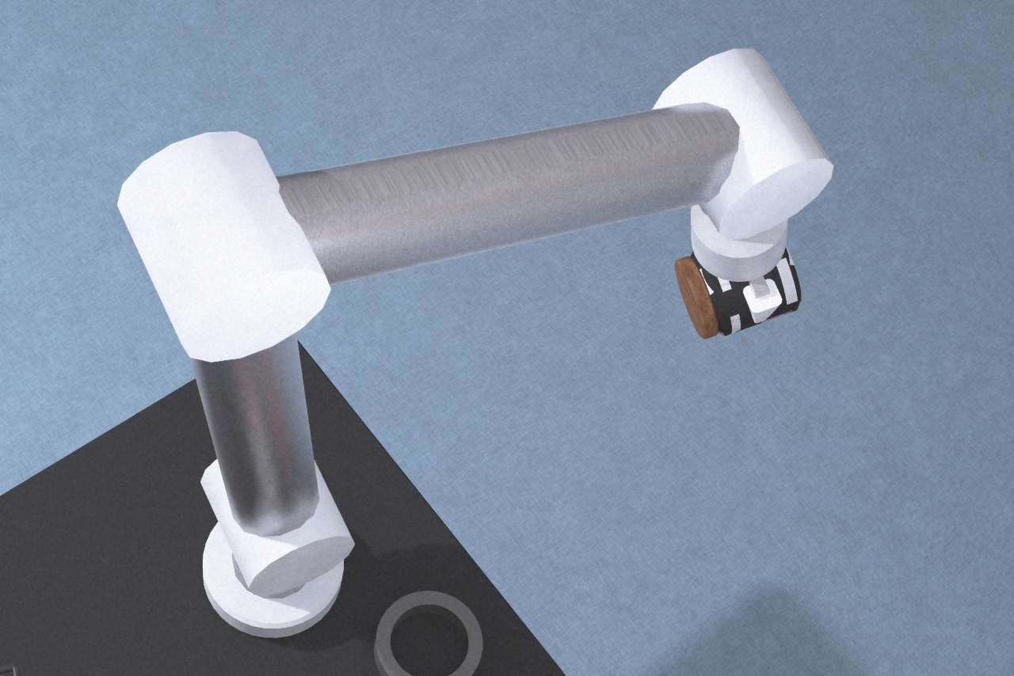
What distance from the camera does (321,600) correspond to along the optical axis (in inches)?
69.20

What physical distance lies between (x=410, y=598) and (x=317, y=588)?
0.092 meters

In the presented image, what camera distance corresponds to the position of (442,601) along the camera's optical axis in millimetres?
1786

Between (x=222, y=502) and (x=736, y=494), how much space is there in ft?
3.740

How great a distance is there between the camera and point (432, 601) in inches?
70.25

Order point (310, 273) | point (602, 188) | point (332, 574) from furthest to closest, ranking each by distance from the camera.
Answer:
point (332, 574) → point (602, 188) → point (310, 273)

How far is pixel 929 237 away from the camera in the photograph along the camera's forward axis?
2872mm

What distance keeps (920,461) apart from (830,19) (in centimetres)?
80.6

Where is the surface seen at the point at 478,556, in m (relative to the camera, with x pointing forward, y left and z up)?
(2.515, 0.040, -0.300)

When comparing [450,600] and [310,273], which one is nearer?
[310,273]

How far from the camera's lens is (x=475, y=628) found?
1.778m

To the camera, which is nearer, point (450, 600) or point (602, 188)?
point (602, 188)

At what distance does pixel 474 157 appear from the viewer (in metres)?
1.283

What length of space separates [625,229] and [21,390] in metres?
0.925

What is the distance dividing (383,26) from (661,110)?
5.189 feet

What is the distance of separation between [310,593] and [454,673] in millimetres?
158

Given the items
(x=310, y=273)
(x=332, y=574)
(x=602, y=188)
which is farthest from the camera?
(x=332, y=574)

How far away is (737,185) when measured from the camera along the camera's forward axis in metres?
1.405

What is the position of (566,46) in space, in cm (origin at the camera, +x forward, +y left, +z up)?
(294.8, -9.6, 47.0)

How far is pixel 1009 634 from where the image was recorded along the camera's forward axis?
8.437ft

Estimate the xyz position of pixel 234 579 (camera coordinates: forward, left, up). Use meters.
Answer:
(1.756, 0.262, -0.231)

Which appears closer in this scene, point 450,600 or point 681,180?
point 681,180

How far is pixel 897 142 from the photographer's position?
9.681ft
